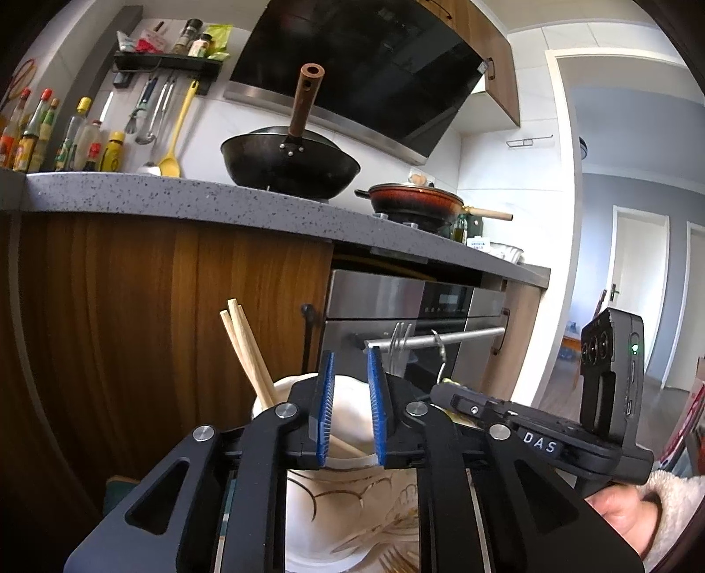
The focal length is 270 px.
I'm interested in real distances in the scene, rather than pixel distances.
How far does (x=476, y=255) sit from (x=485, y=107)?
93.9cm

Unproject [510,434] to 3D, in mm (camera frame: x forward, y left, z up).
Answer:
(66, -49, -45)

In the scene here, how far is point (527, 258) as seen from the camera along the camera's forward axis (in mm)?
1028

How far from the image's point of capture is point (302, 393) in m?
0.097

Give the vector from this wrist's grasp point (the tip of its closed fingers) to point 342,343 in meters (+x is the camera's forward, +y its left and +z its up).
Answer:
(0.293, 0.016, -0.047)

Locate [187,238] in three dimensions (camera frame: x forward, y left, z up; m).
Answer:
(0.265, 0.190, 0.061)

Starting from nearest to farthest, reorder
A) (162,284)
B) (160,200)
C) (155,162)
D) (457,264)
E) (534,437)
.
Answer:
(534,437) < (160,200) < (162,284) < (457,264) < (155,162)

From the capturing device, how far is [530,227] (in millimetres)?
1010

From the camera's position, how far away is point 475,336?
0.577 metres

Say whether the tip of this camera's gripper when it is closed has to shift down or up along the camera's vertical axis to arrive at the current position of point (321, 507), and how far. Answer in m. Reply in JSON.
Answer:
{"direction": "down", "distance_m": 0.068}

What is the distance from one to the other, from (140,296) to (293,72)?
2.701 feet

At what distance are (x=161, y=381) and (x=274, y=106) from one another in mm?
871

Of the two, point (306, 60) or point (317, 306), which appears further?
point (306, 60)

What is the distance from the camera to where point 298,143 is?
461 millimetres

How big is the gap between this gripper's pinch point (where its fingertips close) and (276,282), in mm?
237

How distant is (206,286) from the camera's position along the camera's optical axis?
0.291 meters

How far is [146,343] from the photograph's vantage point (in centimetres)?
25.7

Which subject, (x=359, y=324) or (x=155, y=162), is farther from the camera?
(x=155, y=162)

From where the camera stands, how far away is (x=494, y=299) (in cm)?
68.8

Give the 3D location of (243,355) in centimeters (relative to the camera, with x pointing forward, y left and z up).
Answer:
(11.2, 4.9, -2.8)

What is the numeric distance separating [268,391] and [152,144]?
0.859 meters

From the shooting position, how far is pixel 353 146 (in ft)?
3.168

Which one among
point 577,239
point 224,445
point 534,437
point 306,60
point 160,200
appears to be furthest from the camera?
point 577,239

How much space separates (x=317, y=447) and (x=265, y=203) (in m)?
0.272

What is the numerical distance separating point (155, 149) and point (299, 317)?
0.717m

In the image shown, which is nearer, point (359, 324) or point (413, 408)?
point (413, 408)

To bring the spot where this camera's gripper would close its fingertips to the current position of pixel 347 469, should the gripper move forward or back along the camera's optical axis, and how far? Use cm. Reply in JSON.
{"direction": "back", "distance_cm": 3.3}
